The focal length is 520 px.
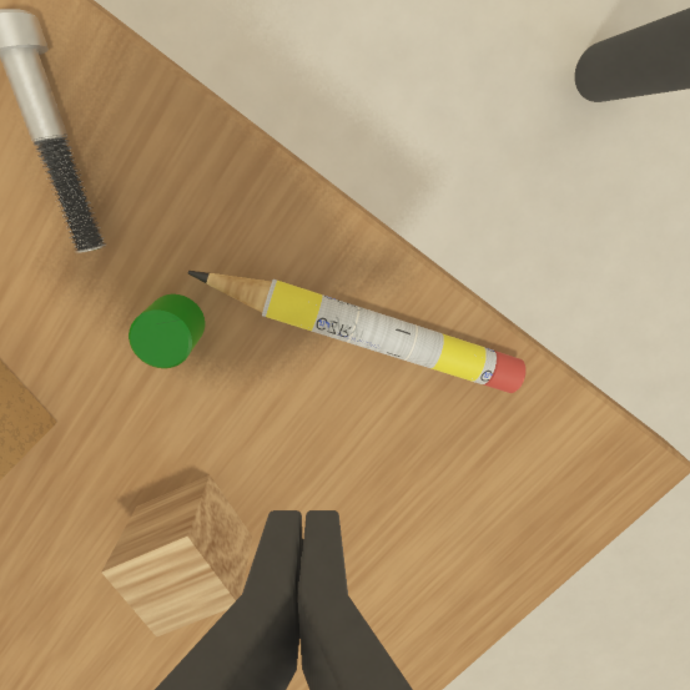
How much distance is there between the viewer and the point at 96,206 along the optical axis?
19.8 cm

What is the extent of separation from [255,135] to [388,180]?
0.746 metres

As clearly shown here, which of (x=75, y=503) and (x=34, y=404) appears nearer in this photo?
(x=34, y=404)

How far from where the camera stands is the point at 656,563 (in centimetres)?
122.9

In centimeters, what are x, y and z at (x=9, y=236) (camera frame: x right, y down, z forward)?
(-13.1, -4.2, 20.1)

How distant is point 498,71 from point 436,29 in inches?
4.76

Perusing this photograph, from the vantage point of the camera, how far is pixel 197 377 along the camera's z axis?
225 mm

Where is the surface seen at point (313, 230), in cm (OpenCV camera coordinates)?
(-1.2, -4.5, 20.3)

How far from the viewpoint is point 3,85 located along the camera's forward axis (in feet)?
0.598

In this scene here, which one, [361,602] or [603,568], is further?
[603,568]

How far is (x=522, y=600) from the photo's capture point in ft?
0.909

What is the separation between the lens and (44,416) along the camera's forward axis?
22.6cm

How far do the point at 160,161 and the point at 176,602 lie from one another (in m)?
0.178

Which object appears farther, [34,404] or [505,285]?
[505,285]

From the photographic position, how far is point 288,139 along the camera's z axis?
2.854ft

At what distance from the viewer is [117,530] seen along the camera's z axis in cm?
25.4

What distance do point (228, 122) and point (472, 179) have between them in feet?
2.583
